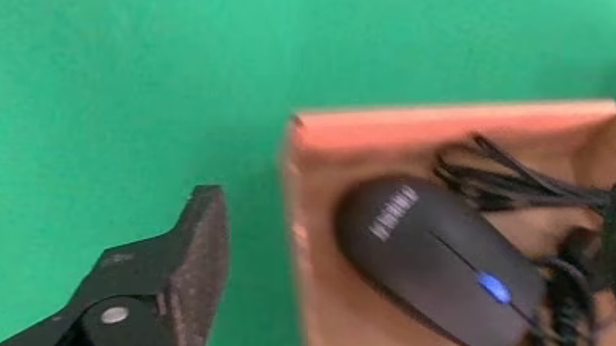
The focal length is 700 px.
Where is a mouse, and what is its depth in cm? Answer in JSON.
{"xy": [438, 260], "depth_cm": 32.1}
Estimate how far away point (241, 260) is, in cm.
33.2
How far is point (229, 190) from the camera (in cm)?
34.4
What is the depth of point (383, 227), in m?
0.325
